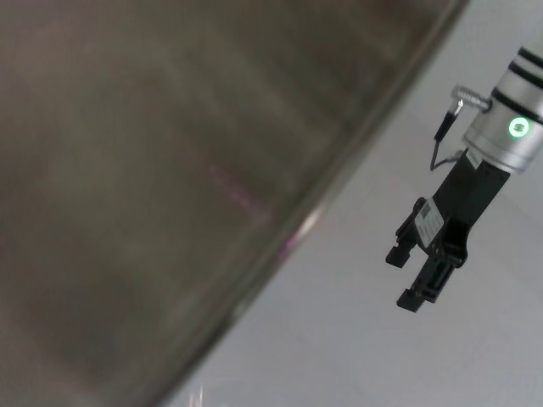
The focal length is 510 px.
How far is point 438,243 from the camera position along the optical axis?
1.520 feet

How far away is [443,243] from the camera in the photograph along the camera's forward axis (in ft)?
1.51

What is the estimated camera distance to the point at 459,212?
1.536 ft

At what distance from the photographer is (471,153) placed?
0.47m

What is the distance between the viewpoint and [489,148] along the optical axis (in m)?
0.44

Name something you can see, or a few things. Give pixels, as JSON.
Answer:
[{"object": "blurred bowl wall", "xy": [153, 169]}]

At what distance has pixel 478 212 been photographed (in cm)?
46.7
